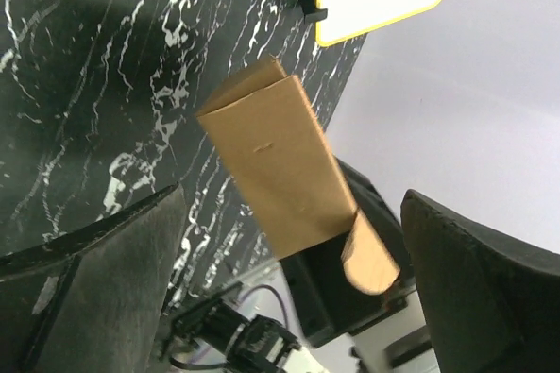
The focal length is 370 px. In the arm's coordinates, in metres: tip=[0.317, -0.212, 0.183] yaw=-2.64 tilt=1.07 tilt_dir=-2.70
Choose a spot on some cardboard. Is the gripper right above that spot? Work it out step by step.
Cardboard: at (259, 120)
Spot straight below the gripper: (21, 64)
Error right in the image ≈ 0.031 m
Error up in the image ≈ -0.006 m
Image right, in the arm's axes = (cos(yaw), sin(yaw)) = (cos(-2.64), sin(-2.64)) = (-0.877, -0.481)
Image up, in the arm's axes = (-sin(yaw), cos(yaw)) = (0.481, -0.877)
Move = error right × image right + error up × image up = 0.031 × (-0.877, -0.481) + (-0.006) × (0.481, -0.877) = (-0.030, -0.010) m
New position = tip + move = (0.317, -0.212) + (-0.030, -0.010) = (0.287, -0.222) m
Length of the move = √((-0.030)² + (-0.010)²) = 0.032 m
Lined up (within 0.02 m)? 0.032 ≥ 0.02, so no
